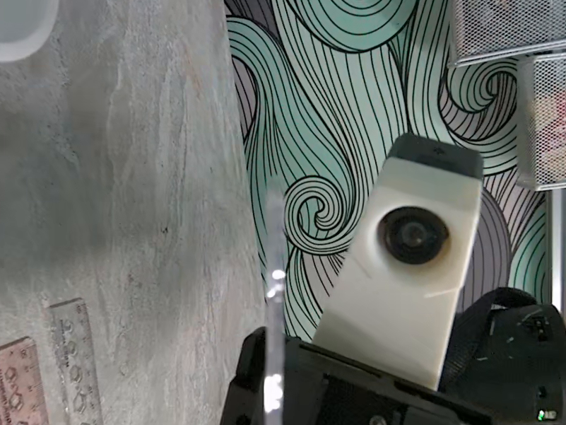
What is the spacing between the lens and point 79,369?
280mm

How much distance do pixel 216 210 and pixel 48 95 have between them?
0.894 ft

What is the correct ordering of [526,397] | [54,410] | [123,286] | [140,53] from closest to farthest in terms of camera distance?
[526,397], [54,410], [123,286], [140,53]

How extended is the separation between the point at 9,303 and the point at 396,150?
204 millimetres

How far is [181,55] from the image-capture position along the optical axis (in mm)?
498

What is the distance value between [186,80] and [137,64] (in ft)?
0.331

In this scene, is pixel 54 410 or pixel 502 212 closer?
pixel 54 410

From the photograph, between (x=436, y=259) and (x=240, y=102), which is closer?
(x=436, y=259)

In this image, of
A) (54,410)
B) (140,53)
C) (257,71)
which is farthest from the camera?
(257,71)

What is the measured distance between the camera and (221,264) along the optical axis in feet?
1.772

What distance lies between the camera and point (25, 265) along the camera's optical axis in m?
0.253

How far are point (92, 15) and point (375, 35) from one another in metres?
0.446

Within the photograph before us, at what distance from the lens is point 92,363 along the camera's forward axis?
0.962ft

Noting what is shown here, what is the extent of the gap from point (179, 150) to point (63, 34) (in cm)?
16.9

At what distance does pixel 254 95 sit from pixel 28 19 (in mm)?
552

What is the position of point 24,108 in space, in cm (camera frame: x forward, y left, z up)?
(27.0, 14.6, 5.3)

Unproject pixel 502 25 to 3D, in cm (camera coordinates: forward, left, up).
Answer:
(58.1, -24.9, 19.6)

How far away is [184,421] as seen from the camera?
406 mm

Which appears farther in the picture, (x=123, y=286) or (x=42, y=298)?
(x=123, y=286)

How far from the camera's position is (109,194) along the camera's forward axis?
1.117 feet

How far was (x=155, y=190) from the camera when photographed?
0.411 m

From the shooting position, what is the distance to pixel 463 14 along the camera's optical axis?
58.5 cm

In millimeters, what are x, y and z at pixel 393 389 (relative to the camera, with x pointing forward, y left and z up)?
(163, -38, -59)
